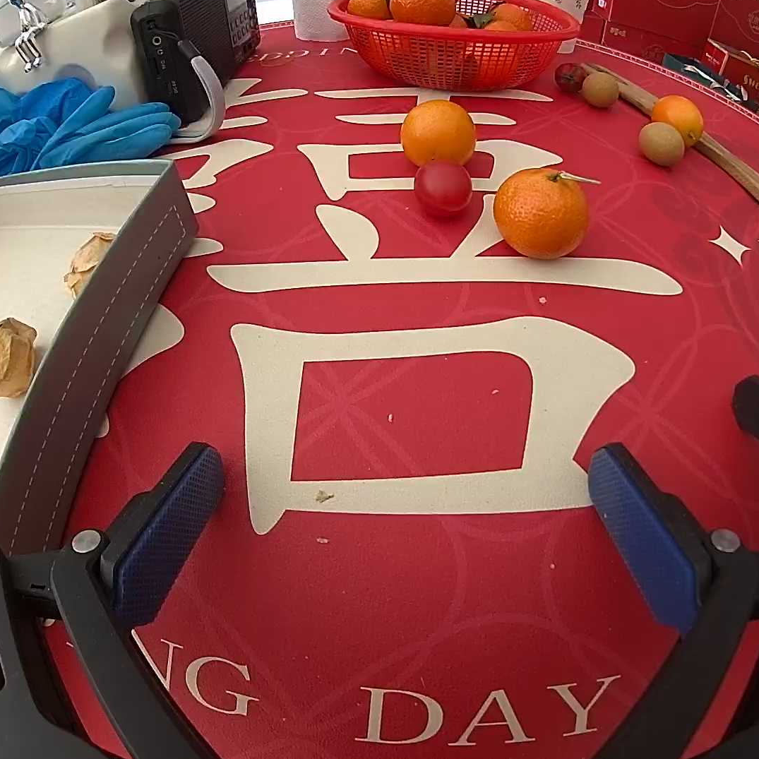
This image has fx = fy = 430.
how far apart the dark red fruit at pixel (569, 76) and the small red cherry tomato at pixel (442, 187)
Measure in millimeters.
170 millimeters
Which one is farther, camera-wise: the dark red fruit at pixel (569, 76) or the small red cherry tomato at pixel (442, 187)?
the dark red fruit
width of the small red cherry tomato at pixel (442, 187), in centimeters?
2 centimeters
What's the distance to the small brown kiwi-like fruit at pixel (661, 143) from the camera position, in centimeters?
19 centimeters
